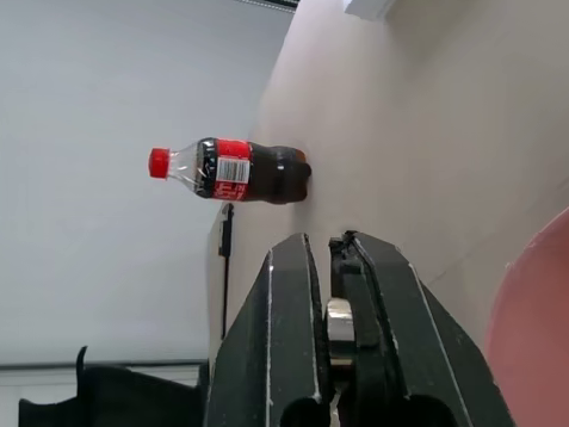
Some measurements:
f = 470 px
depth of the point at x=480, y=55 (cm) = 25.3
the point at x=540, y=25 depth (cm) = 21.7
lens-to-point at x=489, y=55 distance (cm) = 24.6
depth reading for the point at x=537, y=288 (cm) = 17.0
